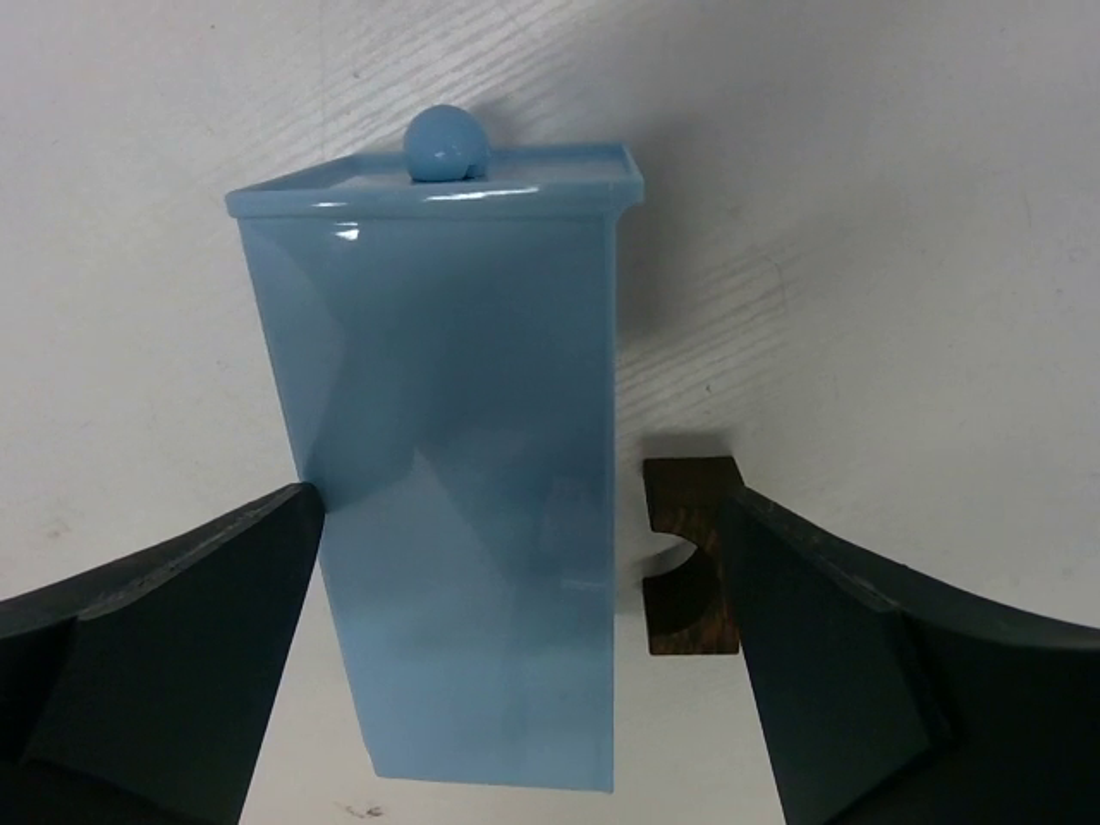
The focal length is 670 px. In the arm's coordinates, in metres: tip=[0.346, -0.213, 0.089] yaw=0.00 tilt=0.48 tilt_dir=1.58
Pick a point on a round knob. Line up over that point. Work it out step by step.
Round knob: at (444, 136)
Going straight down, the gripper lands at: (518, 499)
Gap right in the image ~ -0.016 m
Gap up in the image ~ 0.074 m
Image right, in the arm's axes = (cos(yaw), sin(yaw)) = (cos(0.00), sin(0.00)) = (1.000, 0.000)
Image up, in the arm's axes = (-sin(yaw), cos(yaw)) = (0.000, 1.000)
Move = gap right * image right + gap up * image up = -0.016 * (1.000, 0.000) + 0.074 * (0.000, 1.000) = (-0.016, 0.074) m
Target = tip + move = (0.346, -0.213) + (-0.016, 0.074) = (0.330, -0.139) m
Distance to move = sqrt((-0.016)**2 + 0.074**2) = 0.076 m
Already lined up (within 0.02 m)? 0.076 >= 0.02, so no
